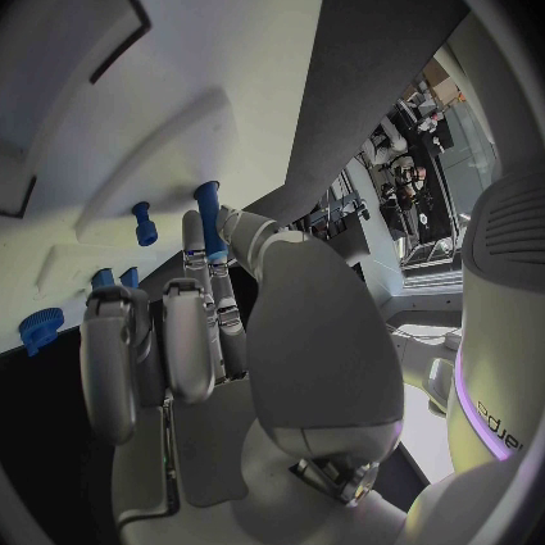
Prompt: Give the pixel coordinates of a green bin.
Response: The camera can't see the green bin from here.

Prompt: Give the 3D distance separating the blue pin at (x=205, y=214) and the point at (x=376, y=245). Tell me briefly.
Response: The distance from the blue pin at (x=205, y=214) to the point at (x=376, y=245) is 3395 millimetres.

